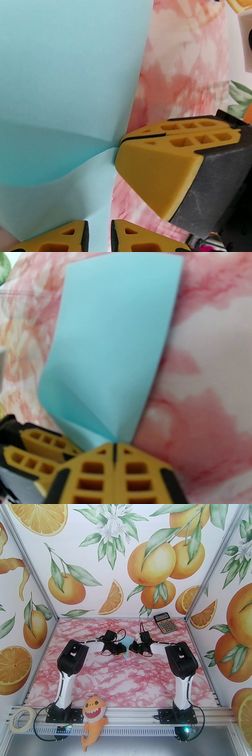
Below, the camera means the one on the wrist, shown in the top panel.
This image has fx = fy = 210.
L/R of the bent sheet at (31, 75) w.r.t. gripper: left
